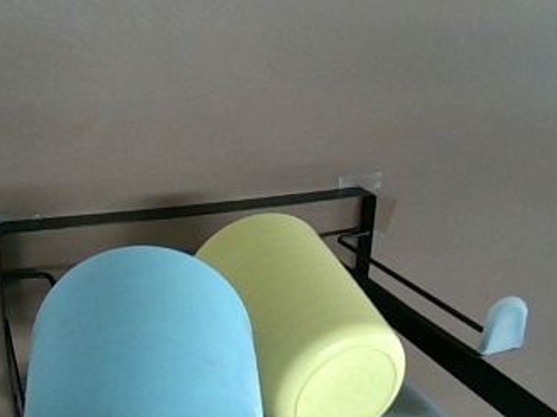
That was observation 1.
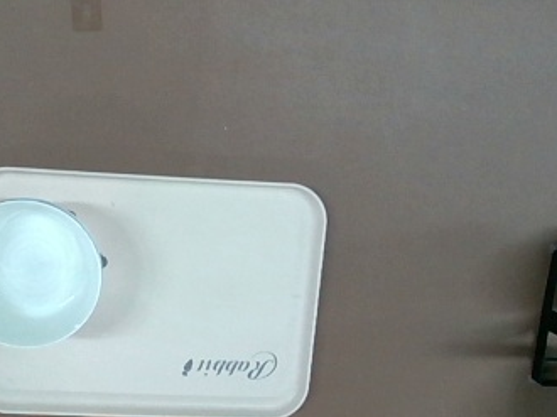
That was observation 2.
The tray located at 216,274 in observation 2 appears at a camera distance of 0.578 meters.
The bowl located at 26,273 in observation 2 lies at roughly 0.528 meters from the camera.
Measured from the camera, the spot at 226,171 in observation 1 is 0.384 meters away.
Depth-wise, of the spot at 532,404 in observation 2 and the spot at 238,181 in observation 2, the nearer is the spot at 238,181 in observation 2.
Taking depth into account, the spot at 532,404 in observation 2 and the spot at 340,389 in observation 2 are 0.195 meters apart.
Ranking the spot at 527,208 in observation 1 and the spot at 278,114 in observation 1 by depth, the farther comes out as the spot at 527,208 in observation 1.
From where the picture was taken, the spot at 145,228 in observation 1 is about 0.369 meters away.
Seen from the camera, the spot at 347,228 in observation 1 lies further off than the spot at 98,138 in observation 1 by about 0.101 meters.
